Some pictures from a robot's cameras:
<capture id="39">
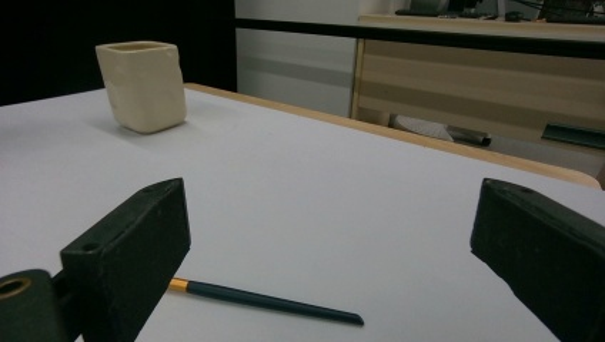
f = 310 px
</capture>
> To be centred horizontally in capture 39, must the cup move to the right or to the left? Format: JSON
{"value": "right"}
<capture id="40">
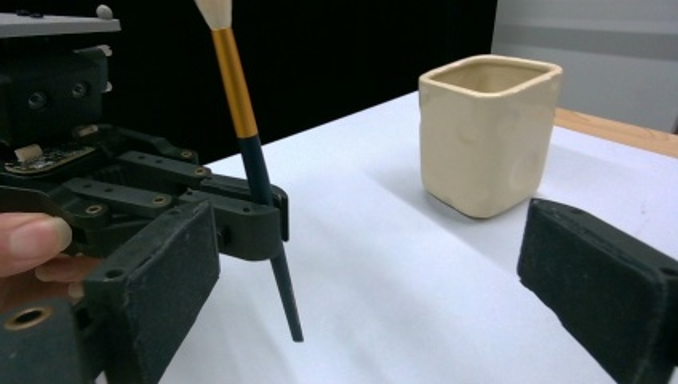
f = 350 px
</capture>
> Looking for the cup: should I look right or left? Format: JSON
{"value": "right"}
